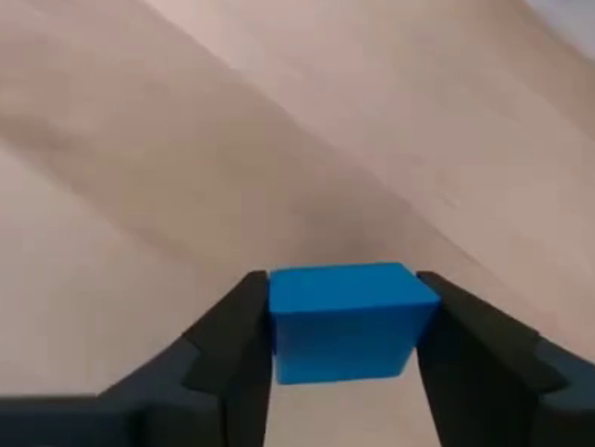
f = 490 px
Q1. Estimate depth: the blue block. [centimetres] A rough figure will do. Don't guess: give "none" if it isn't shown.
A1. That's 9 cm.

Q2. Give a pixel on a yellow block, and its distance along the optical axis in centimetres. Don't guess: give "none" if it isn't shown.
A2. none

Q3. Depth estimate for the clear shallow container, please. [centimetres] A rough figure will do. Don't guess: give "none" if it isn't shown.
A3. none

